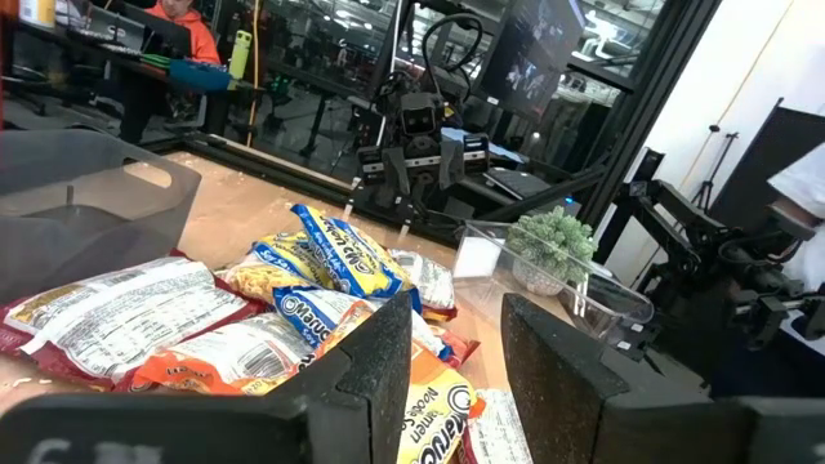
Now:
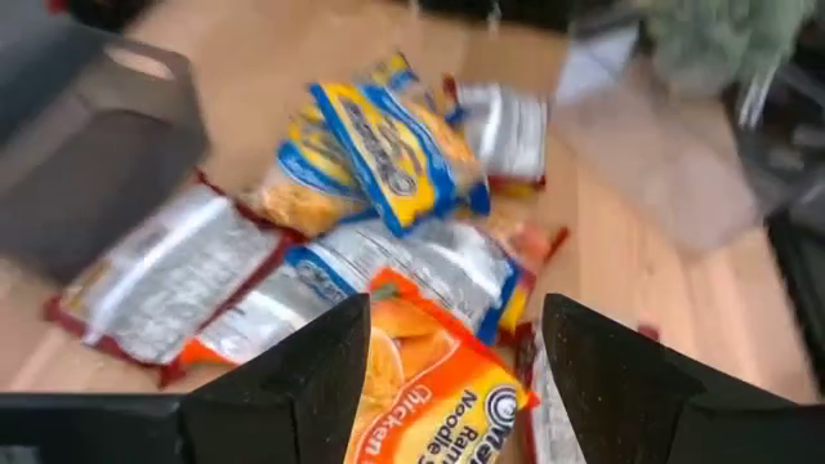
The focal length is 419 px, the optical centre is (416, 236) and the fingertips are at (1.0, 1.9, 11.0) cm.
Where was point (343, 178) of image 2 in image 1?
[306, 270]
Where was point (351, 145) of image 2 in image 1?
[325, 241]
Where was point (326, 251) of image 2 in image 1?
[308, 294]
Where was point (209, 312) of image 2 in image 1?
[179, 337]
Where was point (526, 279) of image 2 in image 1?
[453, 356]
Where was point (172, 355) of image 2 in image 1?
[126, 368]
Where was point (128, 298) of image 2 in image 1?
[99, 308]
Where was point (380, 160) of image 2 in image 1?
[348, 252]
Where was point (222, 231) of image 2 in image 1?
[201, 282]
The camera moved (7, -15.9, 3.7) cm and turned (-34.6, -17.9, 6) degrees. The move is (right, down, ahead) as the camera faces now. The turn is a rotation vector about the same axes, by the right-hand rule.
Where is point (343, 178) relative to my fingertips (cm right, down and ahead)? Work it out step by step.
In image 1: (306, 270)
Lens distortion: small
Without the rotation = (306, 270) rotated by (34.6, 17.9, -6) degrees = (427, 2)
Shift in y = 2 - 178 = -176 px
Pixels from centre = 2 - 236 = -234 px
Depth = (focal length * move down - pixels from centre * move ahead) / shift = (419 * (-15.9) - (-234) * 3.7) / (-176) = (-6662.1 - (-865.8)) / (-176) = -5796.3 / (-176) = 32.9 cm
Right of the camera = (x - centre x) * depth / focal length = (343 - 416) * 32.9 / 419 = -5.7 cm
Down from the camera = (y - centre y) * depth / focal length = (178 - 236) * 32.9 / 419 = -4.6 cm
Offset = (right, down, depth) - fingertips = (-5.7, -4.6, 32.9) - (1.0, 1.9, 11.0) = (-6.7, -6.5, 21.9) cm
Between the fingers? no
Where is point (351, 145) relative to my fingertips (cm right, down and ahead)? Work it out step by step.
In image 1: (325, 241)
Lens distortion: small
Without the rotation = (325, 241) rotated by (34.6, 17.9, -6) degrees = (443, -40)
Shift in y = -40 - 145 = -185 px
Pixels from centre = -40 - 236 = -276 px
Depth = (focal length * move down - pixels from centre * move ahead) / shift = (419 * (-15.9) - (-276) * 3.7) / (-185) = (-6662.1 - (-1021.2)) / (-185) = -5640.9 / (-185) = 30.5 cm
Right of the camera = (x - centre x) * depth / focal length = (351 - 416) * 30.5 / 419 = -4.7 cm
Down from the camera = (y - centre y) * depth / focal length = (145 - 236) * 30.5 / 419 = -6.6 cm
Offset = (right, down, depth) - fingertips = (-4.7, -6.6, 30.5) - (1.0, 1.9, 11.0) = (-5.7, -8.5, 19.5) cm
Between the fingers? no
